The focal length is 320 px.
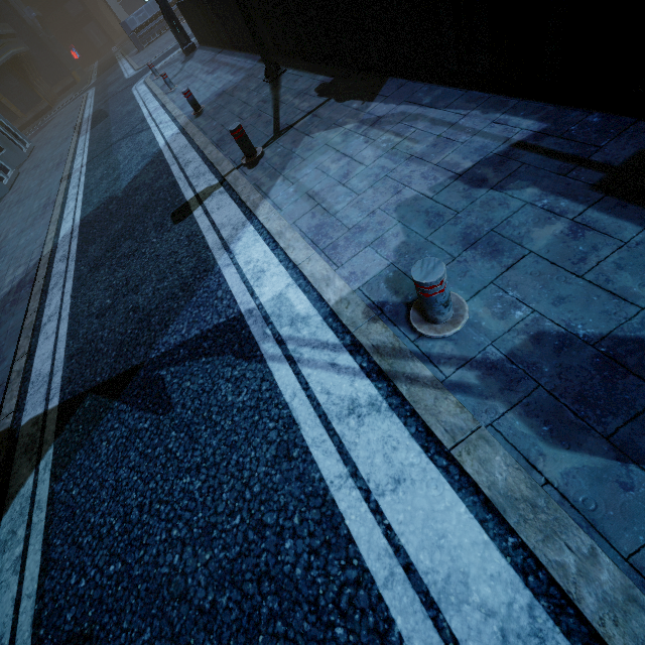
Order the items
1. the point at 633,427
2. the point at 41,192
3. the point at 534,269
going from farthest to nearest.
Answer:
the point at 41,192
the point at 534,269
the point at 633,427

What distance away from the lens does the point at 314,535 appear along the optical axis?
220 cm

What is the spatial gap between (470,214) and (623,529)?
2.60 m

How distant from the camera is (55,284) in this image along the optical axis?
21.8ft

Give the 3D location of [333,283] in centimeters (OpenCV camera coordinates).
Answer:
(11, -41, 338)

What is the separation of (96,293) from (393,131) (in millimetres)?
5513

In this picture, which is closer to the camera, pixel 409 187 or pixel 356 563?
pixel 356 563

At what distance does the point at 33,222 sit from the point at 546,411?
540 inches

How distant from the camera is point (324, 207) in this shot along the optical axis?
4.23m

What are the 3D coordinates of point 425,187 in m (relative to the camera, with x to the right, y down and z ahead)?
(1.16, -1.51, 3.62)

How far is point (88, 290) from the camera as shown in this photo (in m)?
5.83

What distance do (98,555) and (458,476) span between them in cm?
309

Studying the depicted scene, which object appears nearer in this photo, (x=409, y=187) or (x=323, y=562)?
(x=323, y=562)

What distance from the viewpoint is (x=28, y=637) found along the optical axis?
8.71 ft

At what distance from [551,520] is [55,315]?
738cm

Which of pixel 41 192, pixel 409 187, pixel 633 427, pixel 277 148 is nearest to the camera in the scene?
pixel 633 427

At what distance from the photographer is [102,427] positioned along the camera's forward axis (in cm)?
368

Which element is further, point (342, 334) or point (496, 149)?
point (496, 149)

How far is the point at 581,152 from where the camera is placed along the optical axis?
3012mm

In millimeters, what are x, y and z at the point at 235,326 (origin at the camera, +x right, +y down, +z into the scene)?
(-996, 40, 3684)

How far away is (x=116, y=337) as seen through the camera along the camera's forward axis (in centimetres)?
459

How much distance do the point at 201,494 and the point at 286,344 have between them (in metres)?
1.49

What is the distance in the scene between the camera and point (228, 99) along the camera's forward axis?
8797 mm
